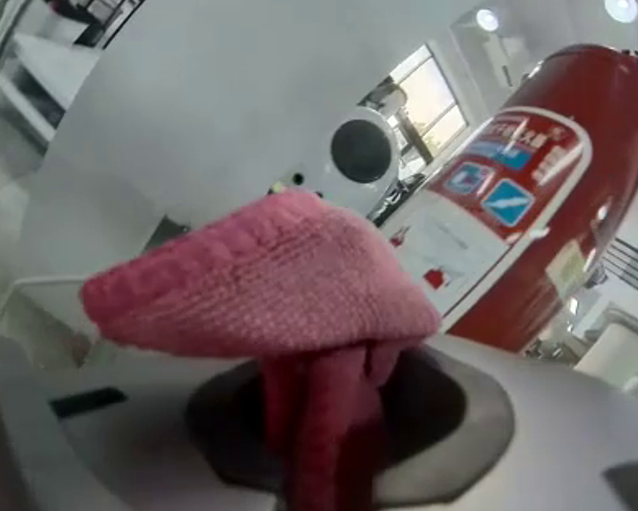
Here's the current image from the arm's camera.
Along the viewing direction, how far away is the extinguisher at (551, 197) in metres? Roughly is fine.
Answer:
0.08 m
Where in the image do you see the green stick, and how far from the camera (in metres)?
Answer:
This image doesn't seem to have a green stick in it.
